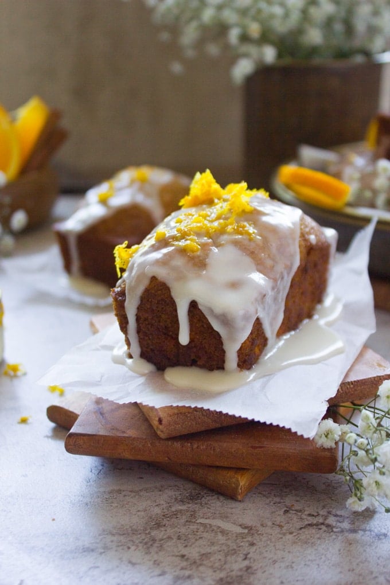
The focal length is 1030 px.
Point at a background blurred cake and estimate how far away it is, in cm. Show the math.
Pixel: (116, 218)
Edge pixels: (63, 266), (172, 171)
Size in pixels = sqrt((172 - 63)^2 + (266 - 171)^2) = 145 px
Physical size ≈ 10.8 cm
Depth = focal length * physical size / size in pixels = 1030 * 10.8 / 145 = 76.7 cm
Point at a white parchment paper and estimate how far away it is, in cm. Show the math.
Pixel: (254, 397)
Edge pixels: (39, 382), (373, 331)
Size in pixels = sqrt((373 - 39)^2 + (382 - 331)^2) = 338 px
Physical size ≈ 17.9 cm
Depth = focal length * physical size / size in pixels = 1030 * 17.9 / 338 = 54.5 cm
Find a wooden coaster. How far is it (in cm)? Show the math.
Pixel: (186, 471)
Edge pixels: (49, 406), (250, 488)
Size in pixels = sqrt((250 - 49)^2 + (488 - 406)^2) = 217 px
Physical size ≈ 10.9 cm
Depth = focal length * physical size / size in pixels = 1030 * 10.9 / 217 = 51.7 cm
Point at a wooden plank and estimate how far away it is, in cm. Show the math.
Pixel: (193, 448)
Edge pixels: (71, 429), (336, 457)
Size in pixels = sqrt((336 - 71)^2 + (457 - 429)^2) = 266 px
Physical size ≈ 13.3 cm
Depth = focal length * physical size / size in pixels = 1030 * 13.3 / 266 = 51.5 cm
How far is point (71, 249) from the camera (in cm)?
76.2
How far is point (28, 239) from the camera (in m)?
0.876
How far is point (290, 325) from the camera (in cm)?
59.5
